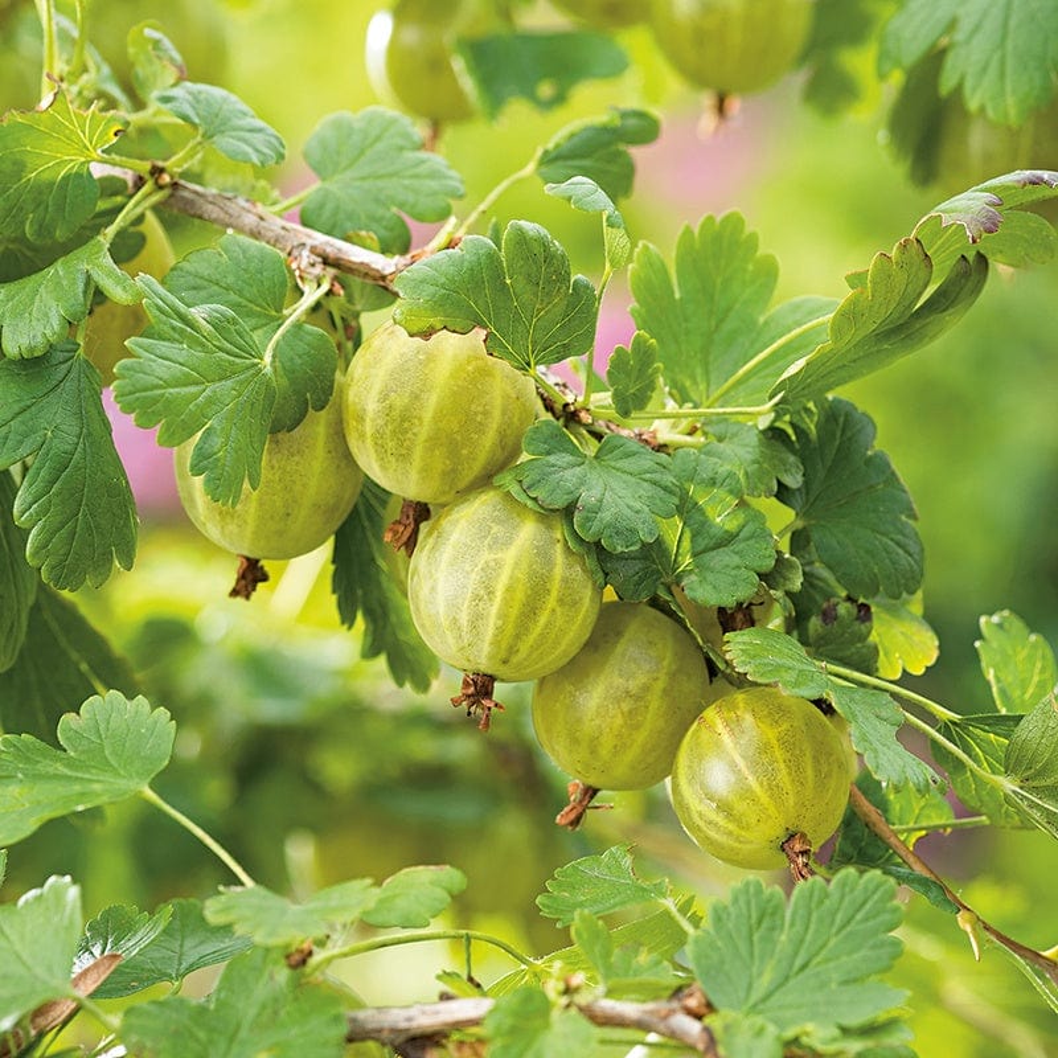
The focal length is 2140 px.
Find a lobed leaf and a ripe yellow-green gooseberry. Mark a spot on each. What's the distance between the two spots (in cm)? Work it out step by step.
Lobed leaf: at (802, 952), depth ≈ 20.5 cm
Ripe yellow-green gooseberry: at (500, 589), depth ≈ 22.9 cm
Gap across the image ≈ 4.5 cm
Depth gap = 22.9 - 20.5 = 2.4 cm
Total distance = sqrt(gap across the image^2 + depth gap^2) = sqrt(4.5^2 + 2.4^2) = 5.1 cm
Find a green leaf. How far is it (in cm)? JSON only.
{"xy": [201, 389], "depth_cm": 23.2}
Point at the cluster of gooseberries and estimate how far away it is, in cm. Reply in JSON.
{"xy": [536, 602], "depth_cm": 22.9}
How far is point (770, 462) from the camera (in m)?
0.246
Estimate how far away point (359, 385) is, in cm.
23.9
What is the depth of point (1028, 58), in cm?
30.7
